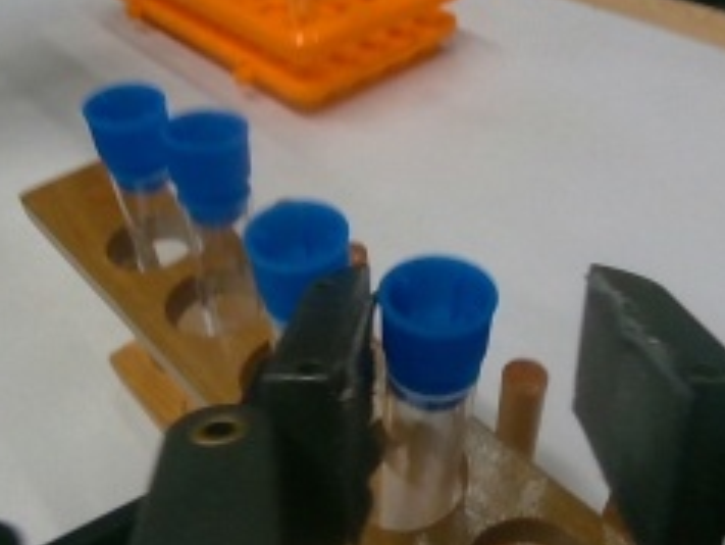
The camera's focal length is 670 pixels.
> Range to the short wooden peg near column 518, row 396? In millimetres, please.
142 millimetres
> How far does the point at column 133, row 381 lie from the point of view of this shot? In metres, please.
0.230 metres
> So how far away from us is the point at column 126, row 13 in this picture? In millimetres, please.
471 millimetres
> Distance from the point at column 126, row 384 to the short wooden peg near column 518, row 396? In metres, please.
0.144 metres
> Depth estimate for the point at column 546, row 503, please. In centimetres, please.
11.1 centimetres
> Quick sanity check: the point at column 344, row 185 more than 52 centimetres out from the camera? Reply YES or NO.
NO
